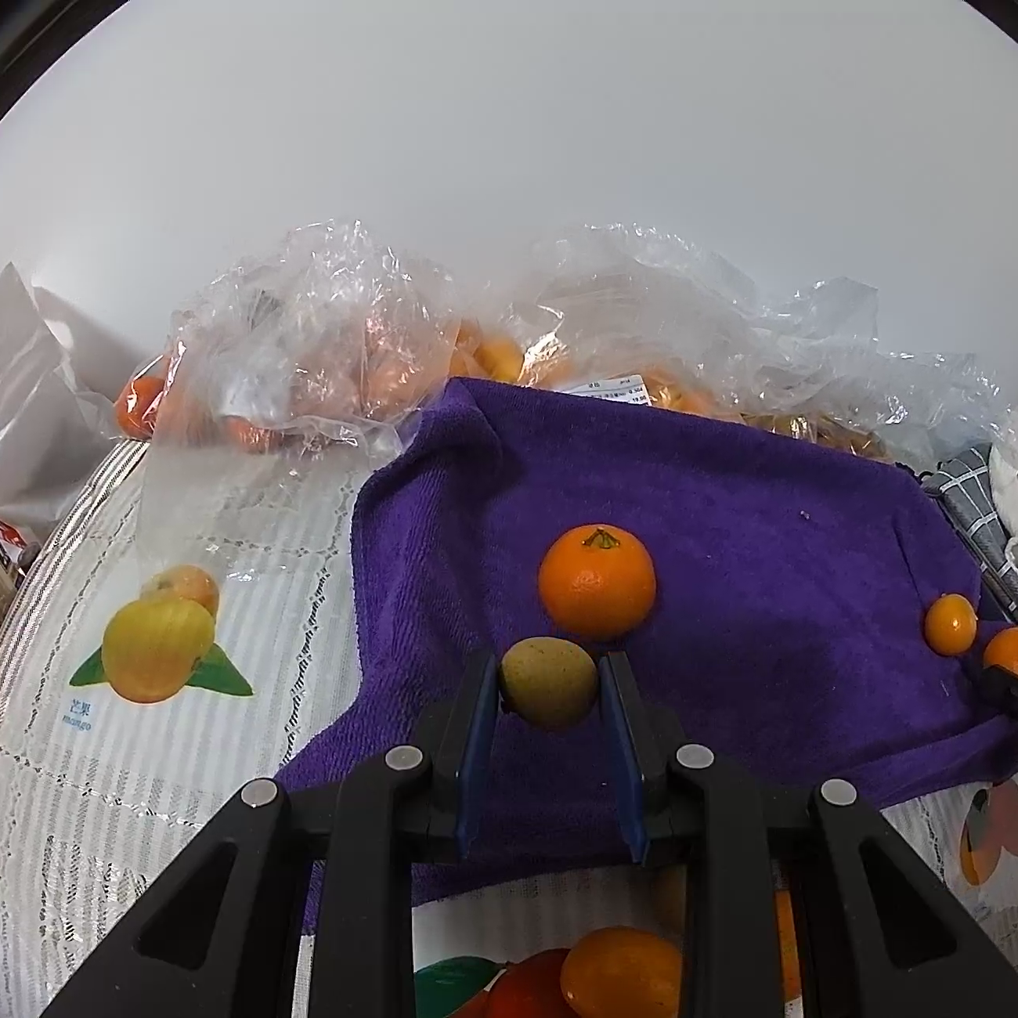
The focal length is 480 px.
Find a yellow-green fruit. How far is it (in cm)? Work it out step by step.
Location: (549, 680)
Edges: (546, 636), (553, 730)
Apparent span = sqrt((553 - 546)**2 + (730 - 636)**2) = 94 px
Real span ~ 2.3 cm
Distance from the camera = focal length * real span / apparent span = 480 * 2.3 / 94 = 11.7 cm
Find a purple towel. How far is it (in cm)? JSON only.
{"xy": [751, 549], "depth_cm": 23.4}
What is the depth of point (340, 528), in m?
0.198
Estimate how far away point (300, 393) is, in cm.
21.1
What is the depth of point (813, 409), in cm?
29.3
